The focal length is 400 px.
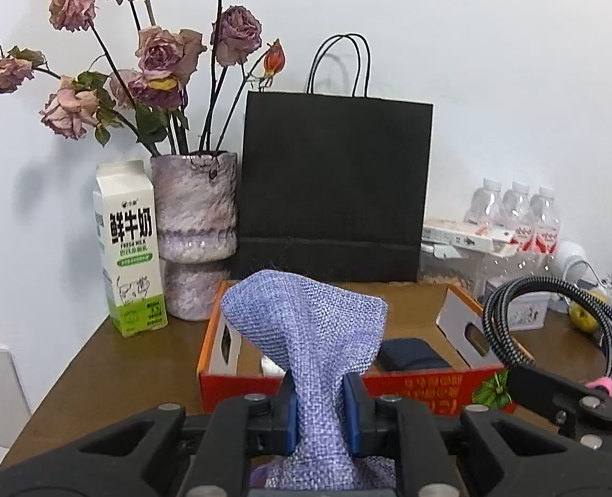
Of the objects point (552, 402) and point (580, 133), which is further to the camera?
point (580, 133)

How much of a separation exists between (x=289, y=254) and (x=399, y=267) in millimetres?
158

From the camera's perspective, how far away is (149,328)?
530 mm

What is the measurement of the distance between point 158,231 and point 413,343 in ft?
1.216

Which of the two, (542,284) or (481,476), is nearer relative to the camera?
(481,476)

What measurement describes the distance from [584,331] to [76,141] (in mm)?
948

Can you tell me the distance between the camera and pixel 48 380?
722 millimetres

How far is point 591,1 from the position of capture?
53.9cm

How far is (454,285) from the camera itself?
550 millimetres

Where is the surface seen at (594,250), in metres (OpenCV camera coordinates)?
(0.619, -0.010, 0.691)

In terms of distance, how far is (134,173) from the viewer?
0.497m

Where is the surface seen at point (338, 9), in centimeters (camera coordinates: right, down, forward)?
(4.8, -39.2, 56.3)

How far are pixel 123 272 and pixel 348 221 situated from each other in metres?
0.313

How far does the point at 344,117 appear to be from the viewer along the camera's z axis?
51.0cm

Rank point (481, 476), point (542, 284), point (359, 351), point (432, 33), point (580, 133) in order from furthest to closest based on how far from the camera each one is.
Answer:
point (580, 133), point (432, 33), point (542, 284), point (359, 351), point (481, 476)

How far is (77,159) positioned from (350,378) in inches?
26.15

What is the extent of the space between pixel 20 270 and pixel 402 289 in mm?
724

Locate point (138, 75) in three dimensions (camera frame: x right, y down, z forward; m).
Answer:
(-0.190, -0.199, 0.393)

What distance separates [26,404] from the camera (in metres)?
0.732

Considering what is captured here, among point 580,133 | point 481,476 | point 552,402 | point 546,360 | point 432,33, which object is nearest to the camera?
point 481,476

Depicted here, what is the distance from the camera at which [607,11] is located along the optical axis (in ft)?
1.780

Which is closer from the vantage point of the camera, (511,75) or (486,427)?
(486,427)

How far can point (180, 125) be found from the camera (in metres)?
0.467
